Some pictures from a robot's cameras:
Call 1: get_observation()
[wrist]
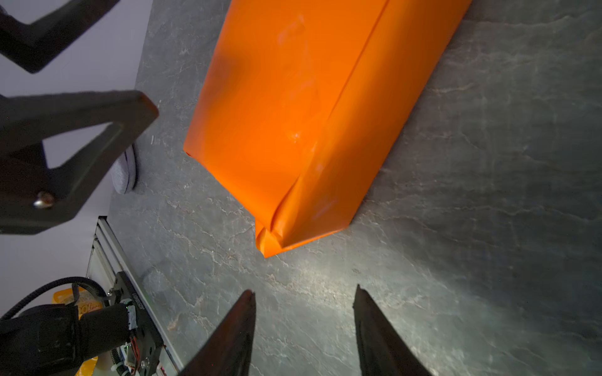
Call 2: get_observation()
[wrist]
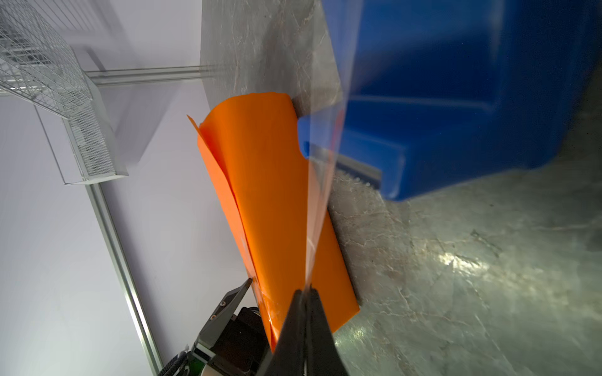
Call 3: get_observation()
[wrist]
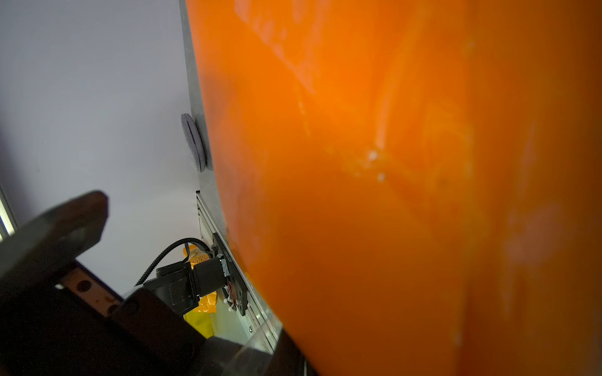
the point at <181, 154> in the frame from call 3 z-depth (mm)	607
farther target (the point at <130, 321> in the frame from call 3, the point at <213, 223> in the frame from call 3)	point at <213, 223> in the frame from call 3
